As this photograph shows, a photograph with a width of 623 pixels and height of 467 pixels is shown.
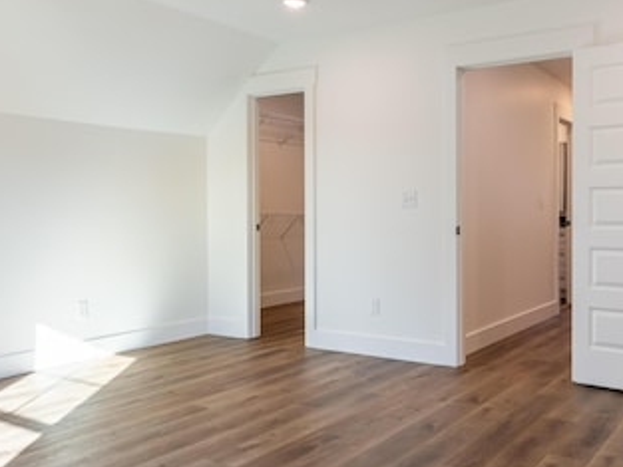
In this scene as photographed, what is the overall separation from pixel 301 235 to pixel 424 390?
4109 millimetres

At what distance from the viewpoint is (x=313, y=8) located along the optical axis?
13.7ft

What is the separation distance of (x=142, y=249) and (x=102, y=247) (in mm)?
339

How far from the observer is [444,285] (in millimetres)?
4282

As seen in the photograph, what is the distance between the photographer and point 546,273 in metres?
5.93

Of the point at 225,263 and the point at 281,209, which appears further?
the point at 281,209

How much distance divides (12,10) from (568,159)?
18.3 ft

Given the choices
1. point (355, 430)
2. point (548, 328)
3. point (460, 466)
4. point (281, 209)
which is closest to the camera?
point (460, 466)

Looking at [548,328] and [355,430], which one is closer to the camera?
[355,430]

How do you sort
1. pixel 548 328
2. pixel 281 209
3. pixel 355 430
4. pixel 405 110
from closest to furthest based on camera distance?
1. pixel 355 430
2. pixel 405 110
3. pixel 548 328
4. pixel 281 209

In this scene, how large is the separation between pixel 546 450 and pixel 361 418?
3.25 ft

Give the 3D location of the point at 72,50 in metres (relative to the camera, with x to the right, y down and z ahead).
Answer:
(-1.54, -1.22, 4.27)

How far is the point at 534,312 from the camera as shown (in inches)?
220

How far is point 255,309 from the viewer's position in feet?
18.1

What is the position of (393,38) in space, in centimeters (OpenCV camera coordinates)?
(62, -145, 446)

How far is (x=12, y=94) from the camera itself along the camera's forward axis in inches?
172

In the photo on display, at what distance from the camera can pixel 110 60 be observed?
449 centimetres

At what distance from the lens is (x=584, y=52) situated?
3498 millimetres

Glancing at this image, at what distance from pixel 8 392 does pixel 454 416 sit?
2752mm

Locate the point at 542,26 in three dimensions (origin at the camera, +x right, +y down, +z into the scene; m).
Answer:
(1.50, -1.34, 3.75)

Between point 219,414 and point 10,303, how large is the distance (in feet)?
6.32

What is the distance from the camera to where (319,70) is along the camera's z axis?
4.90 m

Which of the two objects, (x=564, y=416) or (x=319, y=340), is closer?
(x=564, y=416)
